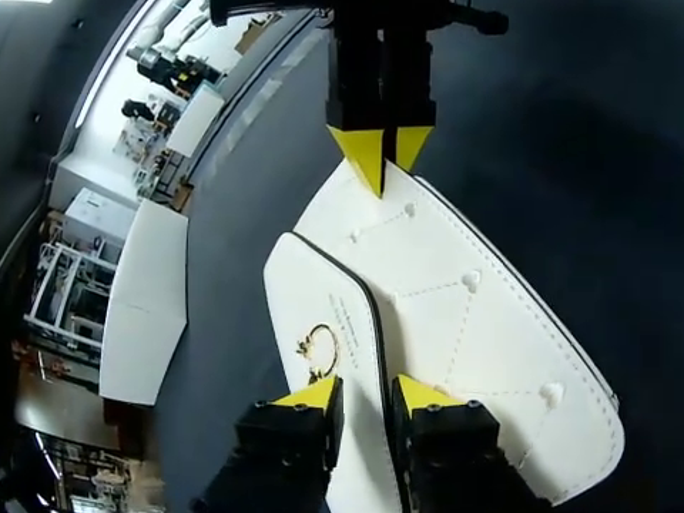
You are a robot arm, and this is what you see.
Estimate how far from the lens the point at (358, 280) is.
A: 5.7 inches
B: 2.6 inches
A
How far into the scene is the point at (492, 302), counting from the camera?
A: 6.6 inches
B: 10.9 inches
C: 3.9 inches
C
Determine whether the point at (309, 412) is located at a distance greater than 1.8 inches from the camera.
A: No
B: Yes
B
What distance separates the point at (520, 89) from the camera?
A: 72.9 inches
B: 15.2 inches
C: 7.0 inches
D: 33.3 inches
C
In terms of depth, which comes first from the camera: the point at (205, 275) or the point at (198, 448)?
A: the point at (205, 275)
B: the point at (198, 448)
B
